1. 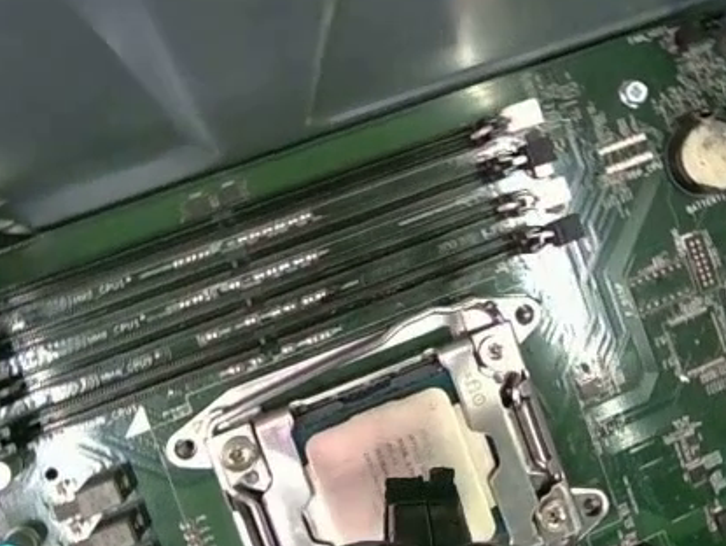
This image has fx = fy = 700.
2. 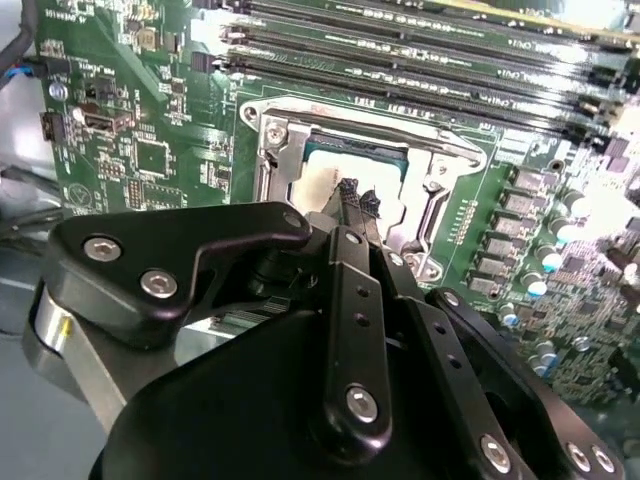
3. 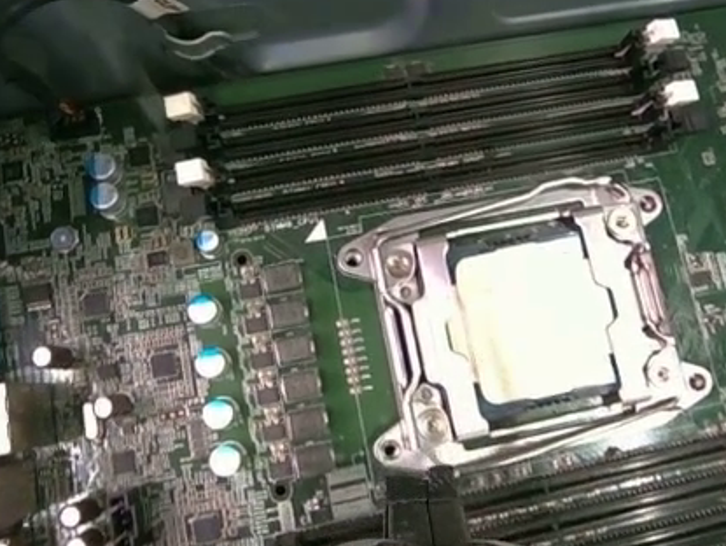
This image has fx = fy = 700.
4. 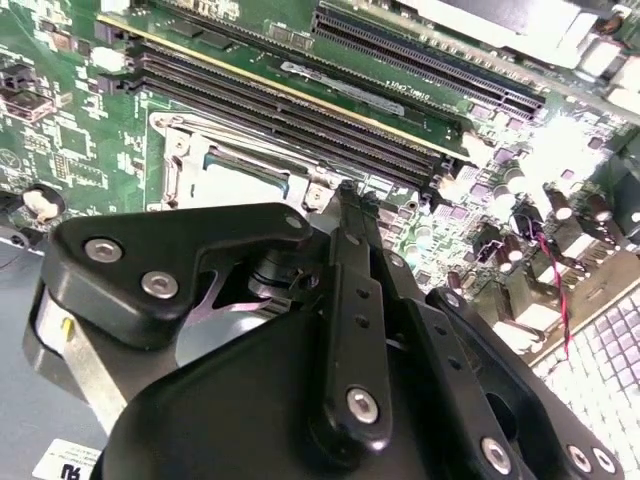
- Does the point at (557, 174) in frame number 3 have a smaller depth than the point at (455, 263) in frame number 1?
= No.
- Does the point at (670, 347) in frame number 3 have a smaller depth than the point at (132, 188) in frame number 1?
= No.
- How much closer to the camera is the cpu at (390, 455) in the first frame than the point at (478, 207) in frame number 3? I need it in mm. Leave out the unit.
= 34
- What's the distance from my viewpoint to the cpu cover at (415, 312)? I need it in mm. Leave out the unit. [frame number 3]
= 201
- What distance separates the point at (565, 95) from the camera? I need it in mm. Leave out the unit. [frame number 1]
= 188
